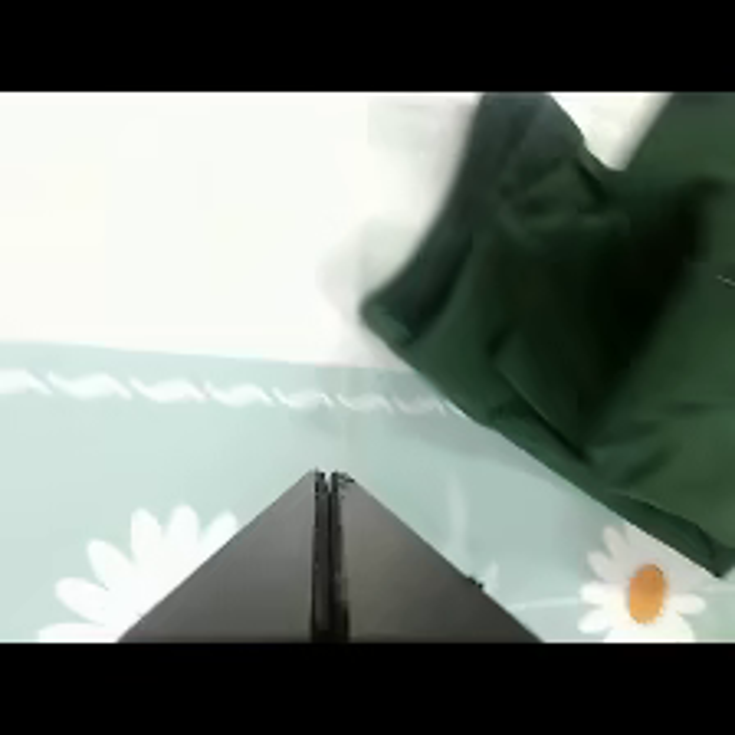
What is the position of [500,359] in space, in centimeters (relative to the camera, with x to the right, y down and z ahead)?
(8.5, -1.1, 42.7)

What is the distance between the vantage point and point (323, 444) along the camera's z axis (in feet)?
1.294

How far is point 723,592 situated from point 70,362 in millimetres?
462

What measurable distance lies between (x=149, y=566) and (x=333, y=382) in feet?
0.408

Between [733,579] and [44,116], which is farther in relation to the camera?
[733,579]

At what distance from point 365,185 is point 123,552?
8.47 inches

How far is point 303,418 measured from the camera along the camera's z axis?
15.31 inches

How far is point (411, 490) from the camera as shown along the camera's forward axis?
16.53 inches

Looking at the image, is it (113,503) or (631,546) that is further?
(631,546)

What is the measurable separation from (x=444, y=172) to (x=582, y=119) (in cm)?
11.2

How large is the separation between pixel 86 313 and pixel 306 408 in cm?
11.4

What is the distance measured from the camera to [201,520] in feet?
1.188

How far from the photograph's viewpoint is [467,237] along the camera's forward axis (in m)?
0.426

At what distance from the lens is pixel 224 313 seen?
369mm

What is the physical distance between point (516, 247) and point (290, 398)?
0.155 metres

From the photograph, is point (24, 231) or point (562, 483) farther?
point (562, 483)

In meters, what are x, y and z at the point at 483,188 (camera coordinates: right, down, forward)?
(0.077, -0.105, 0.432)

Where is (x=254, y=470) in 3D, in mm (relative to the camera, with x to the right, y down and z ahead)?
(-42, 43, 375)

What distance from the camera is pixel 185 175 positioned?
0.360 m

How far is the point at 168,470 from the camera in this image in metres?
0.355

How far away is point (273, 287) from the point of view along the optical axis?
0.381 metres
